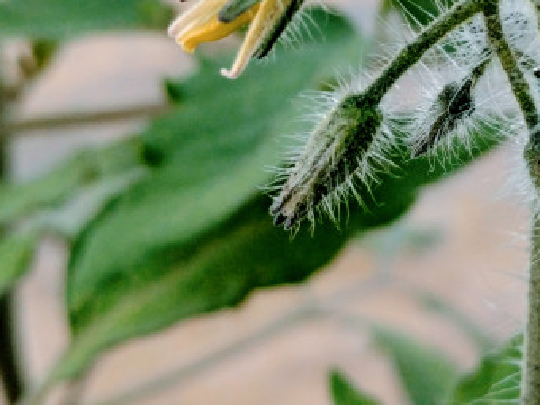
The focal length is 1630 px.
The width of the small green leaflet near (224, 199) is 23 mm.
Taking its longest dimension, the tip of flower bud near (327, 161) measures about 12 mm.
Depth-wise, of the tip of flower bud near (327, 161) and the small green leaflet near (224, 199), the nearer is the tip of flower bud.
